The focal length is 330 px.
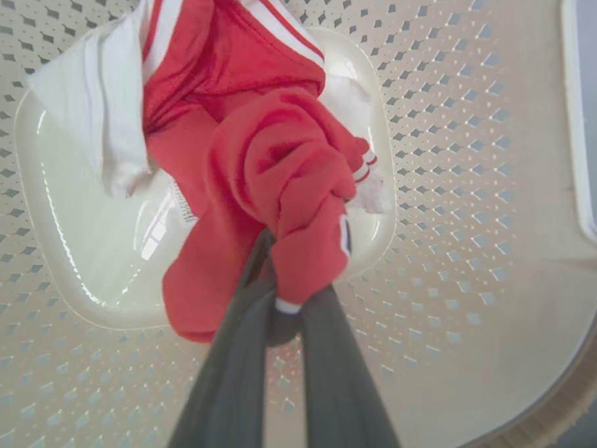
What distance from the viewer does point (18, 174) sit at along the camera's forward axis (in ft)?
0.609

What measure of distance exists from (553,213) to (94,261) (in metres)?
0.270

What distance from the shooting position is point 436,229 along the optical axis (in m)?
0.221

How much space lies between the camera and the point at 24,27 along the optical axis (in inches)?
6.04

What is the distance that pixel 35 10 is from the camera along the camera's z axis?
0.485ft

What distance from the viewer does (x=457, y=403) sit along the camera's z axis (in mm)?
146

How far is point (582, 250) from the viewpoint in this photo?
0.136 metres

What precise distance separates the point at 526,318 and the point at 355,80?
0.588ft

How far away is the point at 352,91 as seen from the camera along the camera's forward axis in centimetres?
23.3

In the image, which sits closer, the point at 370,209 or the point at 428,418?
the point at 428,418

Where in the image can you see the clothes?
[261, 140]

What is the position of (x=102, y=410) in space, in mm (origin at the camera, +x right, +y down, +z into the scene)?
(-101, 96, 165)

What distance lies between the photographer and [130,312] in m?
0.232

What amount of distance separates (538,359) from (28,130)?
29.6cm

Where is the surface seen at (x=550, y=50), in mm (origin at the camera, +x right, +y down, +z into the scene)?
(104, -72, 131)

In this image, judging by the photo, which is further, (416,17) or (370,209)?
(370,209)

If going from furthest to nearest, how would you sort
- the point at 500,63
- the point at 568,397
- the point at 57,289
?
the point at 57,289 > the point at 500,63 > the point at 568,397

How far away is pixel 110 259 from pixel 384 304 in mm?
192
